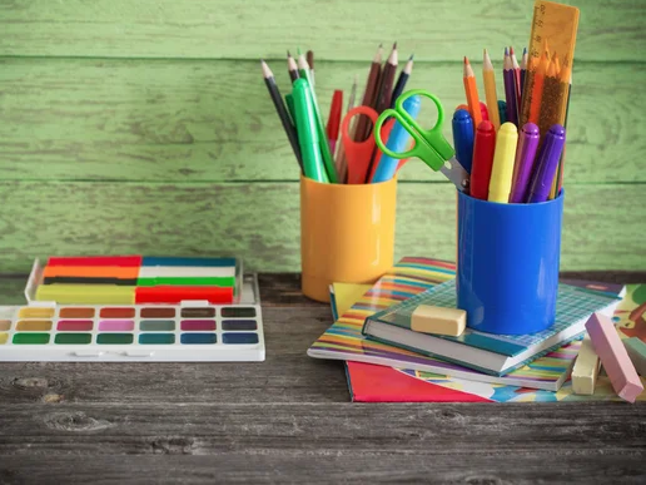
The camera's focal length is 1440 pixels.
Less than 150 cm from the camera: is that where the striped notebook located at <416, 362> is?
Yes
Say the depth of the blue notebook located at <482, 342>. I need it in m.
Close to 1.038 m.
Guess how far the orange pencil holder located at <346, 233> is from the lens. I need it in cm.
It's roughly 115.1 cm from the lens.
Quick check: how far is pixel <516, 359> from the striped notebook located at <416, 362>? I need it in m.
Looks like 0.072 m.
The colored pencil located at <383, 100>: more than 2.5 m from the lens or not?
No
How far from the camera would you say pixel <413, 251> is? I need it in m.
1.264 m or so.
